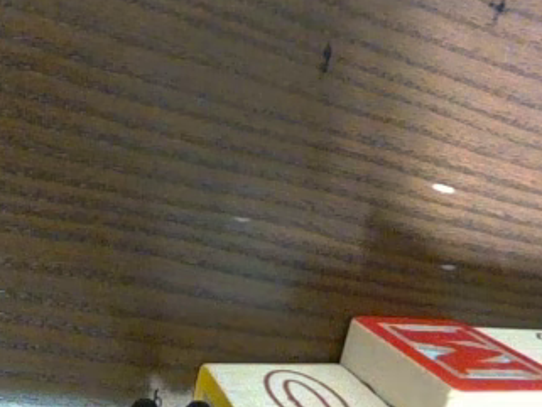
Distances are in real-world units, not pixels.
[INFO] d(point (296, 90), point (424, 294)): 5.5 centimetres
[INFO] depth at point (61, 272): 8.8 centimetres
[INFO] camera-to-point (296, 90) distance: 10.1 centimetres
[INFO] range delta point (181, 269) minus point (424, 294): -2.7 centimetres
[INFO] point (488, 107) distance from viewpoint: 12.1 centimetres
